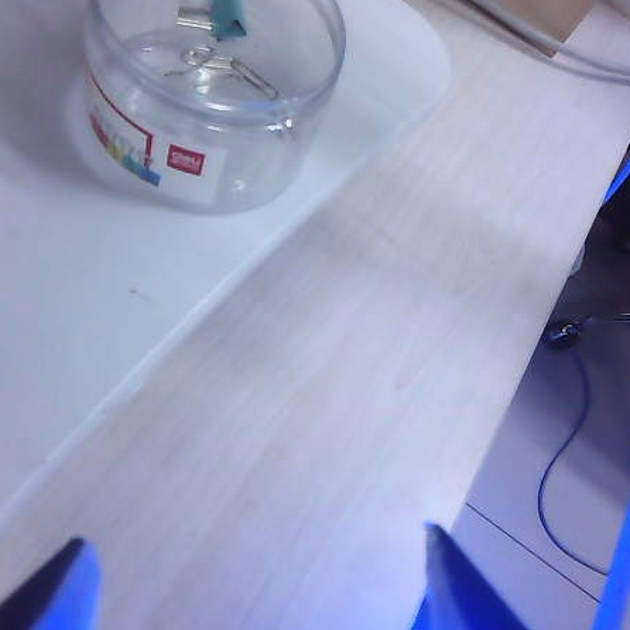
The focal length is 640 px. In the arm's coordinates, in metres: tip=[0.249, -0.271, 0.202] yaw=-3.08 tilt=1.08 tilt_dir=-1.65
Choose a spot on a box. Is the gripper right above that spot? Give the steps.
Box: at (211, 79)
Spot straight below the gripper: below the picture
Error right in the picture ≈ -0.018 m
Error up in the picture ≈ 0.235 m
Picture right, in the arm's axes = (cos(yaw), sin(yaw)) = (cos(-3.08), sin(-3.08)) = (-0.998, -0.062)
Picture up, in the arm's axes = (-sin(yaw), cos(yaw)) = (0.062, -0.998)
Move = error right · picture right + error up · picture up = -0.018 · (-0.998, -0.062) + 0.235 · (0.062, -0.998) = (0.033, -0.233) m
Goal = tip + move = (0.249, -0.271) + (0.033, -0.233) = (0.282, -0.504) m
Length of the move = √(0.033² + (-0.233)²) = 0.235 m
Lined up (within 0.02 m)? 0.235 ≥ 0.02, so no
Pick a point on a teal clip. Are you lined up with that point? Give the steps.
Teal clip: at (229, 9)
Spot straight below the gripper: below the picture
Error right in the picture ≈ -0.014 m
Error up in the picture ≈ 0.272 m
Picture right, in the arm's axes = (cos(yaw), sin(yaw)) = (cos(-3.08), sin(-3.08)) = (-0.998, -0.062)
Picture up, in the arm's axes = (-sin(yaw), cos(yaw)) = (0.062, -0.998)
Move = error right · picture right + error up · picture up = -0.014 · (-0.998, -0.062) + 0.272 · (0.062, -0.998) = (0.031, -0.271) m
Goal = tip + move = (0.249, -0.271) + (0.031, -0.271) = (0.280, -0.542) m
Length of the move = √(0.031² + (-0.271)²) = 0.273 m
Lined up (within 0.02 m)? 0.273 ≥ 0.02, so no
